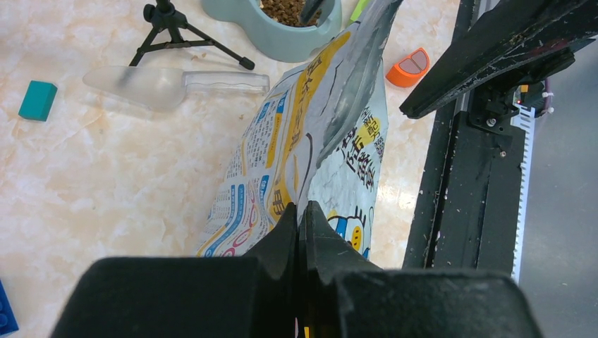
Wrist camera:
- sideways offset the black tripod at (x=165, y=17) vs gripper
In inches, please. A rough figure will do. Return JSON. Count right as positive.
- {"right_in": -7}
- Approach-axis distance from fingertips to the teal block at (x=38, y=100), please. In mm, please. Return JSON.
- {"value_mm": 232}
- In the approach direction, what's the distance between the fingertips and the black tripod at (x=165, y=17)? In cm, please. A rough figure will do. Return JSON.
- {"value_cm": 30}
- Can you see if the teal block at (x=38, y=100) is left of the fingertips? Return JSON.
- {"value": true}
